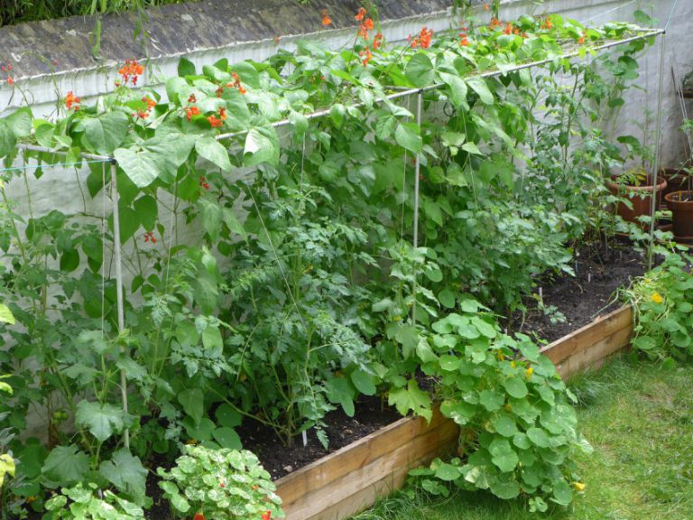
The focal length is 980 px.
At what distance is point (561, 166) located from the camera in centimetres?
542

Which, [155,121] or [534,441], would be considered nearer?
[155,121]

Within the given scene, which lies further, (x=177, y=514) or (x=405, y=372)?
(x=405, y=372)

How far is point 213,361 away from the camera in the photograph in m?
3.46

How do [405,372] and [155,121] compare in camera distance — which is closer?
[155,121]

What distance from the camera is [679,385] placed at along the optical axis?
5.18 metres

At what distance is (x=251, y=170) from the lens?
13.6 ft

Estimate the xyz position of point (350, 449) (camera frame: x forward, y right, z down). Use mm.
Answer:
(3891, 16, 748)

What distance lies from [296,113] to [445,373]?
1.41 m

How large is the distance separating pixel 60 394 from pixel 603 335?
9.63ft

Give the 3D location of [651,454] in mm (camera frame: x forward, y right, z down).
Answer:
(4535, 1409, 897)

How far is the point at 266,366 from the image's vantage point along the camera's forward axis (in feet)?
12.7

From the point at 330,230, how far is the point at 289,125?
1.45 feet

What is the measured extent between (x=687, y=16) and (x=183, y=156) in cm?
538

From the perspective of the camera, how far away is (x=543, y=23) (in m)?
5.30

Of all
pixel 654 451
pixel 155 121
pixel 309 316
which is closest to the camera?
pixel 155 121

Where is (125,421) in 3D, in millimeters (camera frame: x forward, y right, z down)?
(3131, -703, 513)

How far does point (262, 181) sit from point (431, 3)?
1865mm

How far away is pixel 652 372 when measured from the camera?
5312 millimetres

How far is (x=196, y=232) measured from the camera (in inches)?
160

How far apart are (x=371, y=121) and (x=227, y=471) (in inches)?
66.5

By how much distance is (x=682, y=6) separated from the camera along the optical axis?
7113 mm

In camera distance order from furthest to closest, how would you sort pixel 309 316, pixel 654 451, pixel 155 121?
1. pixel 654 451
2. pixel 309 316
3. pixel 155 121
